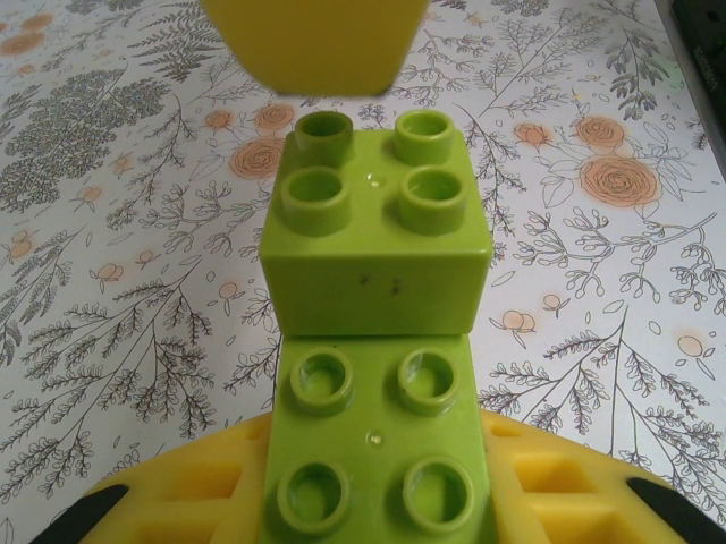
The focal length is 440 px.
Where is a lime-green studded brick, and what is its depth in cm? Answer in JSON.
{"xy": [377, 244], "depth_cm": 5.9}
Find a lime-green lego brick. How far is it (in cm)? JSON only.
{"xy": [359, 419], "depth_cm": 6.4}
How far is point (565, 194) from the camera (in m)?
0.231
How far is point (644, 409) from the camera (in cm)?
16.4
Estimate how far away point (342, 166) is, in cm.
7.0
